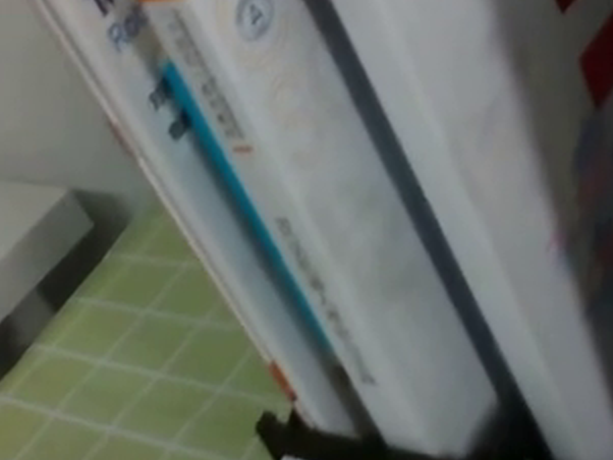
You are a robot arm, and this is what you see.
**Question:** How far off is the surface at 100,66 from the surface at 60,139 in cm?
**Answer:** 50.1 cm.

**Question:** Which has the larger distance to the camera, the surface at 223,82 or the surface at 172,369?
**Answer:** The surface at 172,369.

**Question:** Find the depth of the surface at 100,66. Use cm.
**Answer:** 32.5 cm.

